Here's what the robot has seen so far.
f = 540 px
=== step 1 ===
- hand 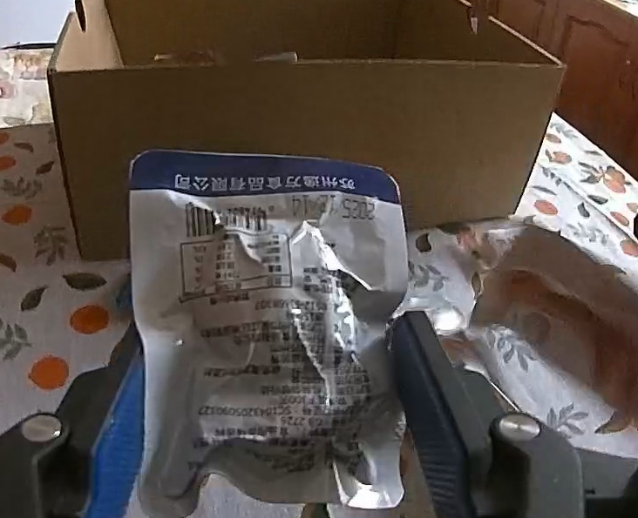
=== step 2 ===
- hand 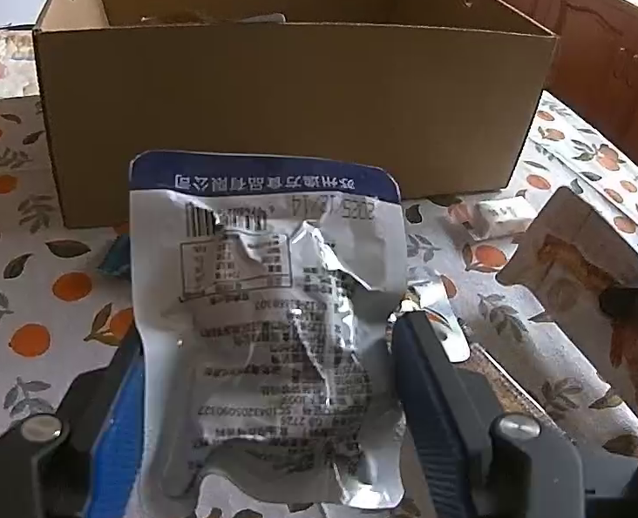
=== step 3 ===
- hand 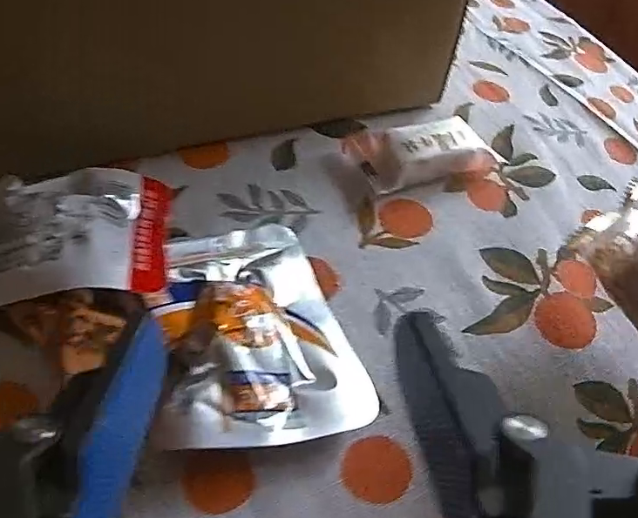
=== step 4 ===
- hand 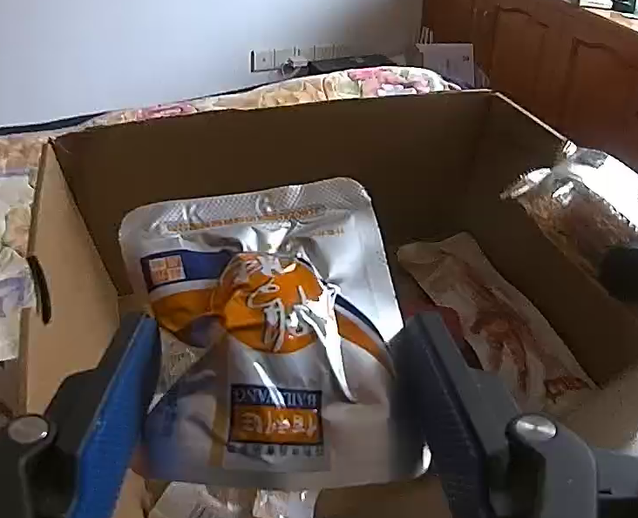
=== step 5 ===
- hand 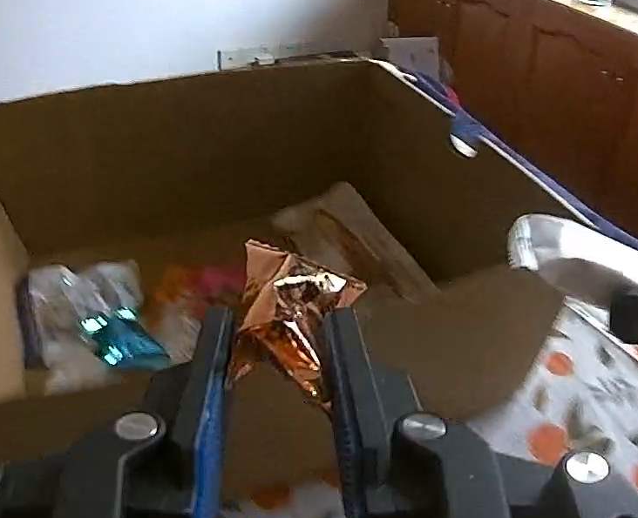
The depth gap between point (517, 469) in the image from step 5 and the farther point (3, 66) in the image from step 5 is 149.9 cm.
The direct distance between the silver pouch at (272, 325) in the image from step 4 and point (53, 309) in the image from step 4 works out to 13.4 cm.
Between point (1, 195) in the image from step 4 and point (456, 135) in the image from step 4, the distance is 83.2 cm.
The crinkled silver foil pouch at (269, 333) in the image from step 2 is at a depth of 10.7 cm.
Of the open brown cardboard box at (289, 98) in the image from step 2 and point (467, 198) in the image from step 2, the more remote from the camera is point (467, 198) in the image from step 2.
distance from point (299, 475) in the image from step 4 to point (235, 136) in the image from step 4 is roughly 24.5 cm
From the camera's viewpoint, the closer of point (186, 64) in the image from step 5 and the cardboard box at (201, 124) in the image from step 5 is the cardboard box at (201, 124) in the image from step 5.
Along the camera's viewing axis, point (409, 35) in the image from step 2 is 26.0 cm out.
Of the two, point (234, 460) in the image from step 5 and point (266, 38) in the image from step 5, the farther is point (266, 38) in the image from step 5.
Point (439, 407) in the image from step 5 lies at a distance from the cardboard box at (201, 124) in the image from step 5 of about 24.0 cm.
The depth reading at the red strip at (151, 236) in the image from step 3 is 17.3 cm.
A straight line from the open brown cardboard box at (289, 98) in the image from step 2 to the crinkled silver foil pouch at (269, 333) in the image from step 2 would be 18.9 cm long.
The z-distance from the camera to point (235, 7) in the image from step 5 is 184.6 cm.
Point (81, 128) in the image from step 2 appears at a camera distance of 24.4 cm.
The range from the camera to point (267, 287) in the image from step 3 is 17.2 cm.
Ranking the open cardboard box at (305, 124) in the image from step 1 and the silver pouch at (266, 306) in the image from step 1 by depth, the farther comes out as the open cardboard box.
